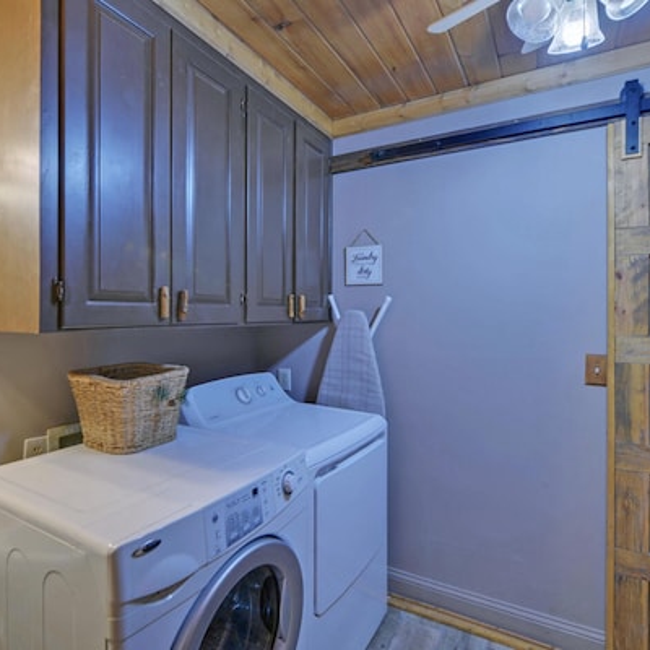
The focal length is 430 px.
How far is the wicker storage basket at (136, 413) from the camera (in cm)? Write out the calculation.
Edge pixels: (67, 377), (188, 377)
Real span ≈ 36.5 cm
Span in pixels = 188 - 67 = 121 px
Distance from the camera = focal length × real span / span in pixels = 430 × 36.5 / 121 = 129.7 cm
